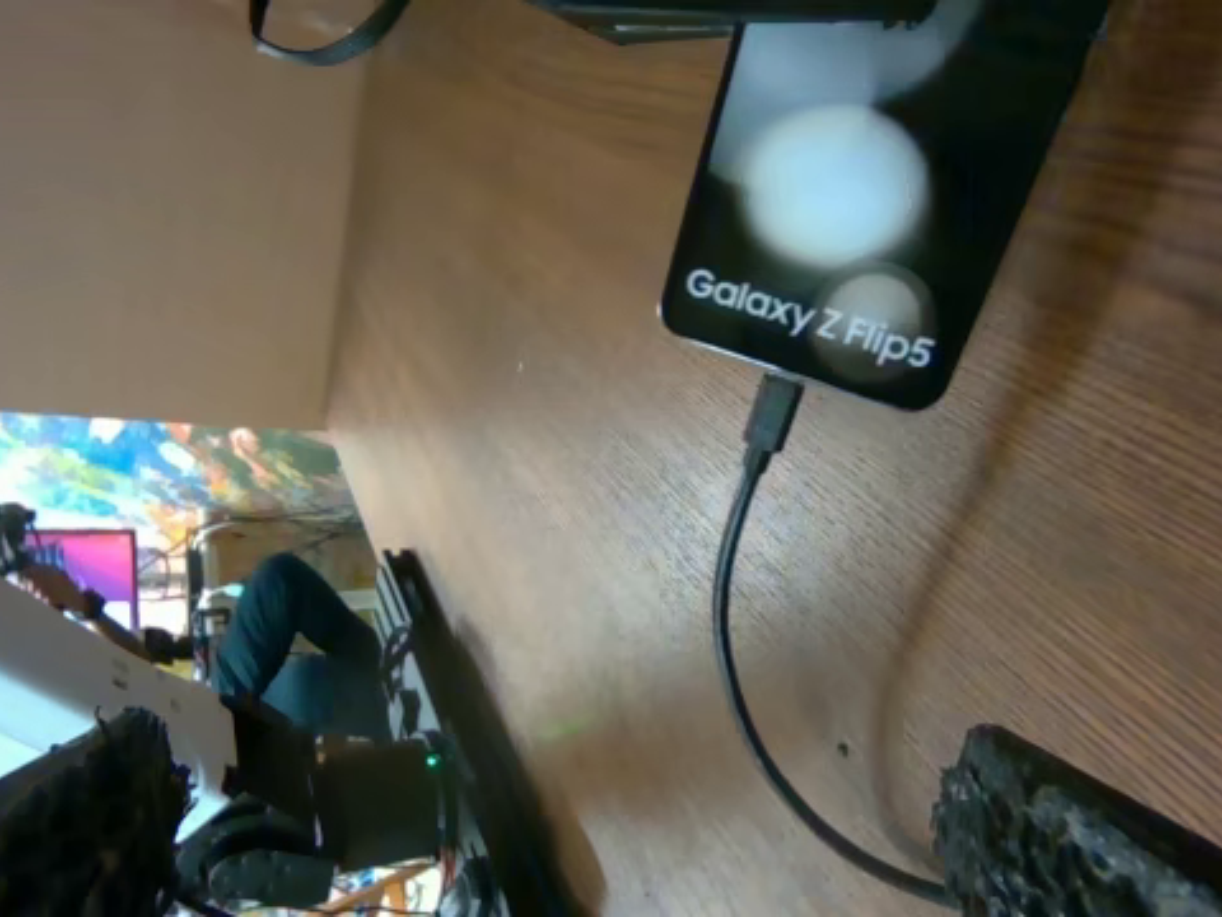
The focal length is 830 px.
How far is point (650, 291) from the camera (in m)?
0.33
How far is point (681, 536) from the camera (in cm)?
30.8
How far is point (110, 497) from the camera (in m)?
2.31
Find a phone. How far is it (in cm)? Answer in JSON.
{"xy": [887, 123], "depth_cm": 17.1}
